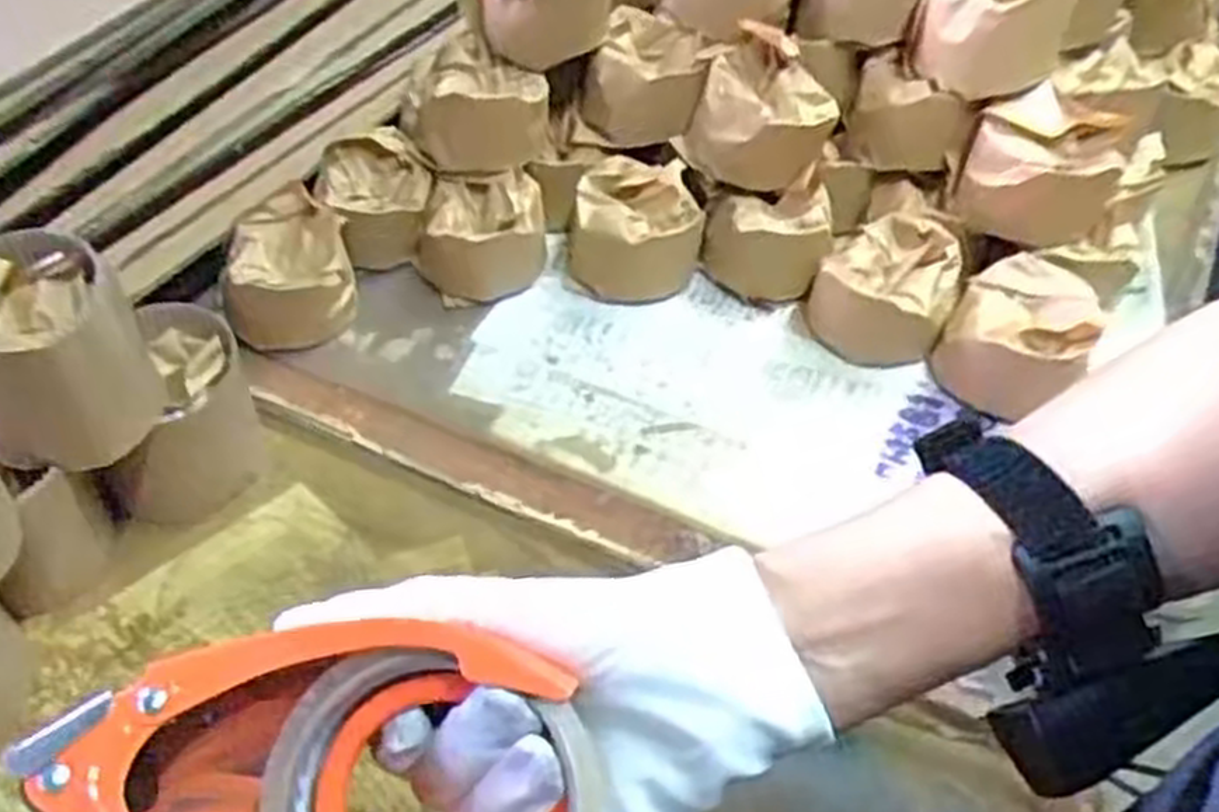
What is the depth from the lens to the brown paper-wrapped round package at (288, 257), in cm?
63.6
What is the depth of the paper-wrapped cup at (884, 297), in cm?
62.3
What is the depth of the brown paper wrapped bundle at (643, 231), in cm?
66.1
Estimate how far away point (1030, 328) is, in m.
0.559
